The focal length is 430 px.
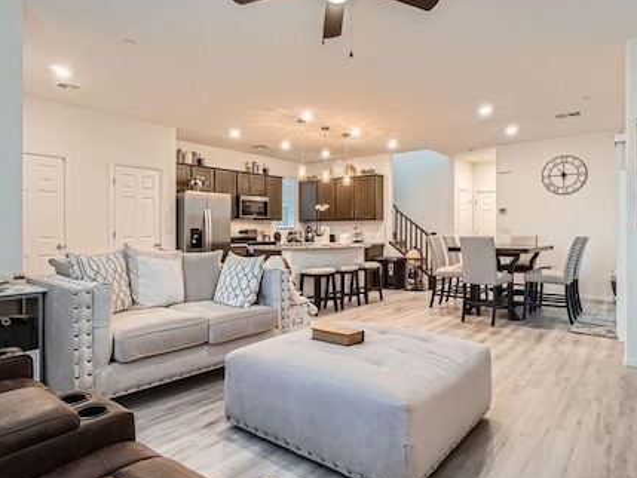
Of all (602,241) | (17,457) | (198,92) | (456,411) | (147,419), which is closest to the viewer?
(17,457)

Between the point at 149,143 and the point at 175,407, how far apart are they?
4.39 meters

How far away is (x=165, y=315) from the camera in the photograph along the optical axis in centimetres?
303

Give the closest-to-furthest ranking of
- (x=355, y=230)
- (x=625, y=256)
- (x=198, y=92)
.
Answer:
(x=625, y=256) → (x=198, y=92) → (x=355, y=230)

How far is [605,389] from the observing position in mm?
3128

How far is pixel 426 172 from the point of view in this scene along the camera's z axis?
31.4ft

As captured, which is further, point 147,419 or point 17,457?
point 147,419

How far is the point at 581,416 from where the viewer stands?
269 cm

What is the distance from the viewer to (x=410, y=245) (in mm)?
8982

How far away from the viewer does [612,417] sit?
2665mm

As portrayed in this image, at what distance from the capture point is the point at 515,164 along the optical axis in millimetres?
7488

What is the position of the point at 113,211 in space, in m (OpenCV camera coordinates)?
(-2.79, -0.38, 5.70)

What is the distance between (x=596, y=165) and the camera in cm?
675

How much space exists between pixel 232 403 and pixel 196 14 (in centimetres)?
264

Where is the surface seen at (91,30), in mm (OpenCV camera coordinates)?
(-1784, -1636, 3260)

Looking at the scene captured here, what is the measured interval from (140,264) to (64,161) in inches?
107

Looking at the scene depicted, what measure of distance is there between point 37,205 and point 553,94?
20.0ft

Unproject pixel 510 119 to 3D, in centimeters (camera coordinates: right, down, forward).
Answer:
(260, -164, 588)

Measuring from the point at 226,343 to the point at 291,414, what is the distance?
4.15 ft

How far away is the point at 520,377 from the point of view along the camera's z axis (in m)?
3.35

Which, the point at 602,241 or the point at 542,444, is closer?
the point at 542,444

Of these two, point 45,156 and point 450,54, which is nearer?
point 450,54

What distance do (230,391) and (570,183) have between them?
667 cm
